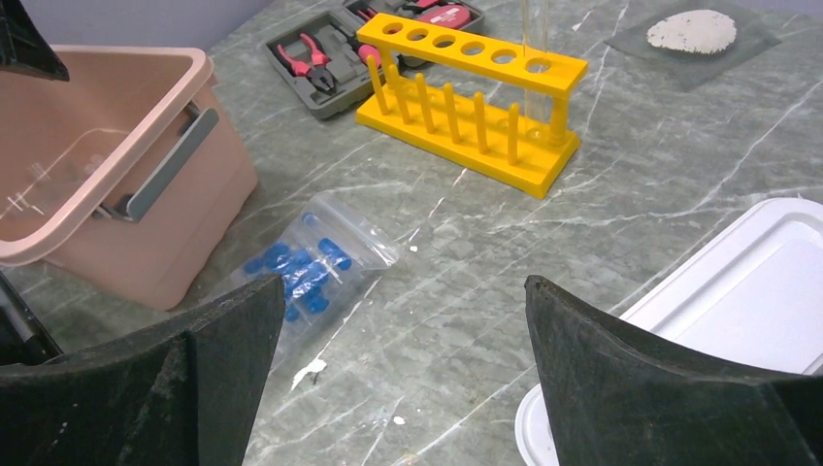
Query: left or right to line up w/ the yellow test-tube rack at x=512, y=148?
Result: right
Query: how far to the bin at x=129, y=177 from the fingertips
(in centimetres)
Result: ~26.2cm
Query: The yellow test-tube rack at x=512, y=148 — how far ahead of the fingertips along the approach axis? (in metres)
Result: ~0.215m
